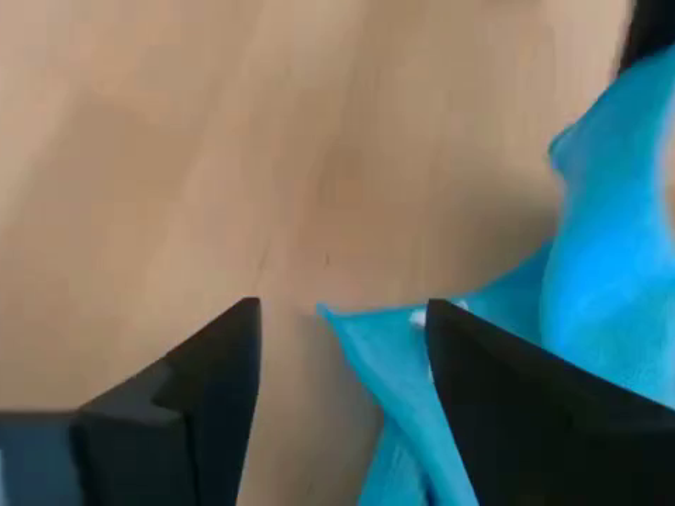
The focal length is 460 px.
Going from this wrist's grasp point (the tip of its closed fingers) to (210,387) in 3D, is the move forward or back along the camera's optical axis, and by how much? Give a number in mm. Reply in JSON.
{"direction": "back", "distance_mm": 36}

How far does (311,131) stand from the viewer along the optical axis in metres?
0.195

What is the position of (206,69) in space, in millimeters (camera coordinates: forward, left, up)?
(182, 54, 75)

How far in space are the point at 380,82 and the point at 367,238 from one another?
0.263 feet

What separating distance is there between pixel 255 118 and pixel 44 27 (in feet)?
0.276

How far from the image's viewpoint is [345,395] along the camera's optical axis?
0.554 ft

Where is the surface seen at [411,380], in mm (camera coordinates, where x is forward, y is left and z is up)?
(176, -28, -48)

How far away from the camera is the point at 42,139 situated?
0.488 feet

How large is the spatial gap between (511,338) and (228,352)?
5.3cm

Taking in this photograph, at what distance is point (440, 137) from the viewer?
22.5 centimetres

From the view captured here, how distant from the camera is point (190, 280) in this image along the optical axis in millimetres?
157

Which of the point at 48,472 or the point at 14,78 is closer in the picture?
the point at 48,472

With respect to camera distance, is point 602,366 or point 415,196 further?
point 415,196

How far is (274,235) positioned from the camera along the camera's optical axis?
0.575 feet

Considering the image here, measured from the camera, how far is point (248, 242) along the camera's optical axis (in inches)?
6.68

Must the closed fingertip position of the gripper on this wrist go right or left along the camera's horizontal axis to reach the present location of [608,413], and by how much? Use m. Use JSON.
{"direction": "right", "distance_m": 0.034}

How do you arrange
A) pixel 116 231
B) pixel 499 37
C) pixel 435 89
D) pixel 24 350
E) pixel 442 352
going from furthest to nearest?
1. pixel 499 37
2. pixel 435 89
3. pixel 116 231
4. pixel 24 350
5. pixel 442 352

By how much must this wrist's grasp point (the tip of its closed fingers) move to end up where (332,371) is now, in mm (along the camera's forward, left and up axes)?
(60, 3, -25)

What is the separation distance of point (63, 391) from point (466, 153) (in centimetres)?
19.7

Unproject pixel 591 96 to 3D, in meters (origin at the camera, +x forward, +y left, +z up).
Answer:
(0.284, -0.150, 0.093)

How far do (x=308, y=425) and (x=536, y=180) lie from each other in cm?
17.1

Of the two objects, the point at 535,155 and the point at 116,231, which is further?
the point at 535,155

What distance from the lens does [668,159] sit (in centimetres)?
29.6

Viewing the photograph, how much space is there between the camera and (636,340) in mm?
166

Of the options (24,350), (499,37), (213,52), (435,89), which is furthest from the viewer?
(499,37)

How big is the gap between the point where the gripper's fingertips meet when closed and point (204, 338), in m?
0.037

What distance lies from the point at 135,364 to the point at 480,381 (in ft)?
0.355
